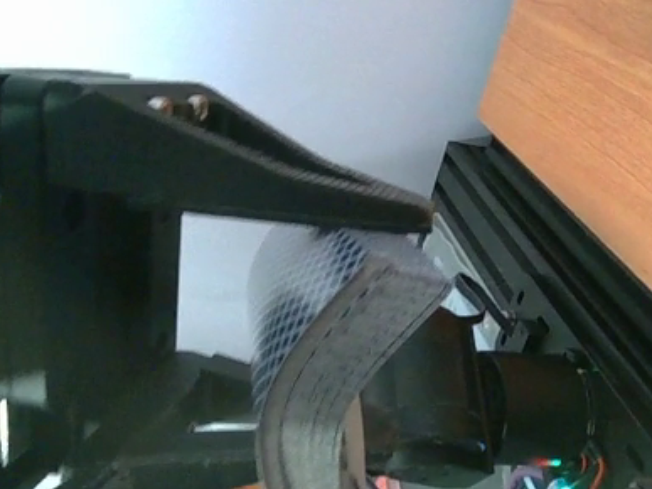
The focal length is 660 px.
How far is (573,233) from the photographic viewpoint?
1.418 ft

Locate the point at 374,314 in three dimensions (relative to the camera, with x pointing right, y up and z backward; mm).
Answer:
(8, -12, -109)

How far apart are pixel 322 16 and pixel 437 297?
460 mm

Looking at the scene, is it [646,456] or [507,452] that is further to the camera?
[507,452]

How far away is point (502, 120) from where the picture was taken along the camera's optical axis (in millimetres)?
496

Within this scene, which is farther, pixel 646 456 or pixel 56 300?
pixel 646 456

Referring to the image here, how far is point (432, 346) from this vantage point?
31.7 cm

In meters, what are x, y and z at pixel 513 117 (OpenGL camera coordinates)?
(0.138, 0.093, -0.482)

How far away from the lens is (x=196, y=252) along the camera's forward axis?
0.645 meters

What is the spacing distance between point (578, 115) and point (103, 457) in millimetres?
347

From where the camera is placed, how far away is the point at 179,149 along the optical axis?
0.134 m

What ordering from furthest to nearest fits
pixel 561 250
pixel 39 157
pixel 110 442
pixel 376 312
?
pixel 561 250, pixel 110 442, pixel 39 157, pixel 376 312

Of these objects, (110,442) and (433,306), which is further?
(110,442)

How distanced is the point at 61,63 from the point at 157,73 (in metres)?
0.070

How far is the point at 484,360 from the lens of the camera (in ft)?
1.156

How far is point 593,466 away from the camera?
13.37 inches

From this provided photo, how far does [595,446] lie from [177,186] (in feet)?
0.961

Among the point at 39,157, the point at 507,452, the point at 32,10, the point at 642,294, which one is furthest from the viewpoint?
the point at 32,10

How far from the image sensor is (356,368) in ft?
0.359

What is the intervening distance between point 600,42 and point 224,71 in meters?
0.289

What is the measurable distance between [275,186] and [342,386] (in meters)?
0.048

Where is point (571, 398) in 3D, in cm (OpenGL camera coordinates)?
(13.2, -8.3, -34.3)

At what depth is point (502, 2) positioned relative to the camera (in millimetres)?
539
